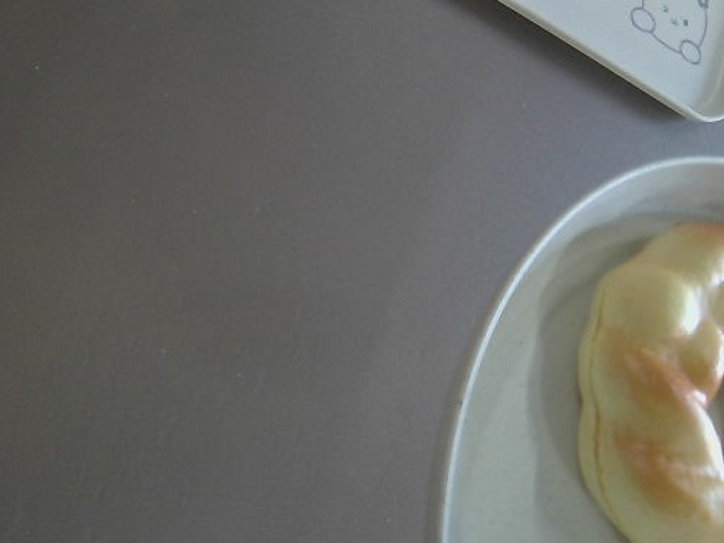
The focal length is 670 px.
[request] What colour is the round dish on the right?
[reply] White or light grey
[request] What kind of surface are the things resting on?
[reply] They are resting on a plain, smooth, grey-brown surface.
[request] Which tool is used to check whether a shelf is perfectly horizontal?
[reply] A spirit level
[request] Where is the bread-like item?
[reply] It is on the round plate at the right side of the photo.
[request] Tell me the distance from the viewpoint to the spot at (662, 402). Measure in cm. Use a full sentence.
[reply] The camera is separated from the spot at (662, 402) by 17.1 centimeters.
